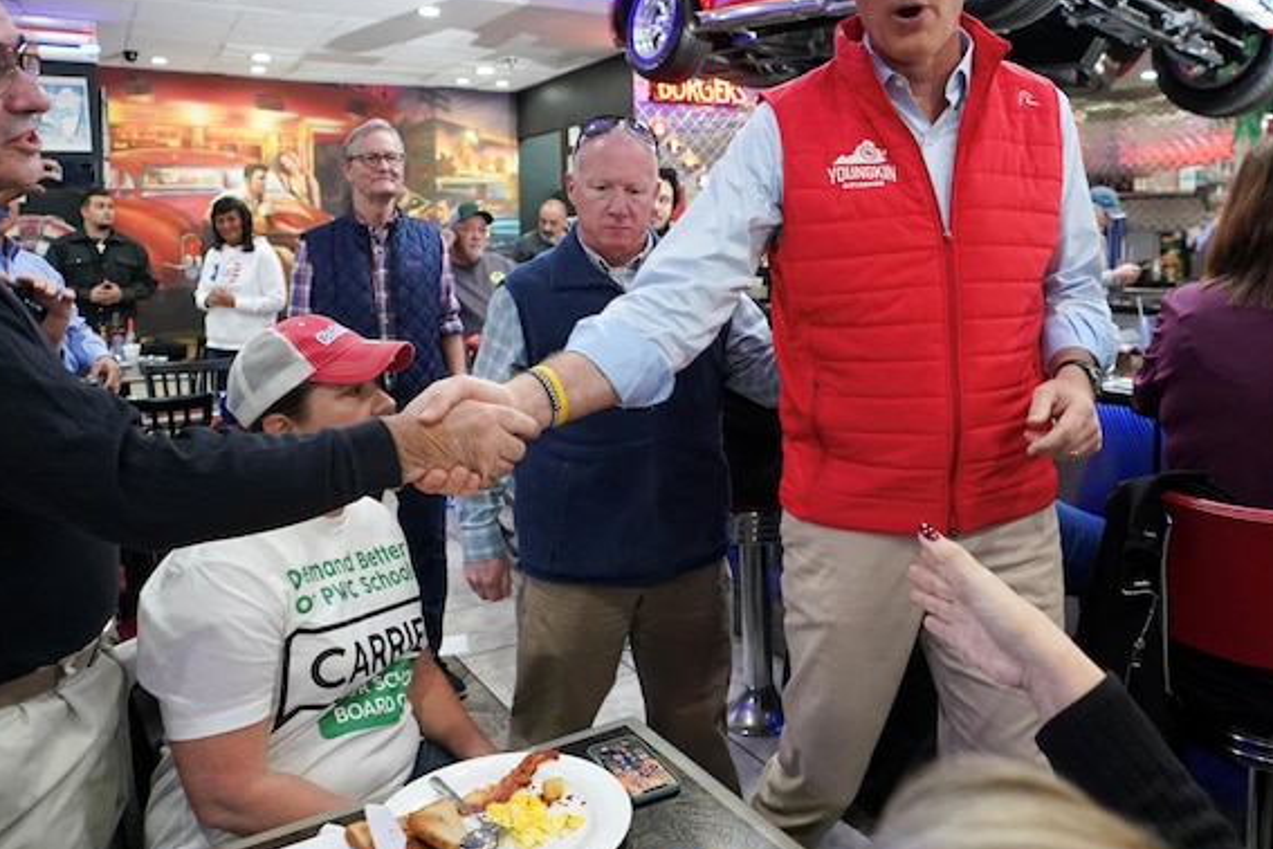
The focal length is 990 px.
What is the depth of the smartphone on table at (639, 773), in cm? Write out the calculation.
Endpoints: (607, 738), (665, 799)
True size ≈ 11.4 cm
Apparent size = √((665 − 607)² + (799 − 738)²) = 84 px
Distance from the camera = focal length × true size ÷ apparent size = 990 × 11.4 ÷ 84 = 134.4 cm
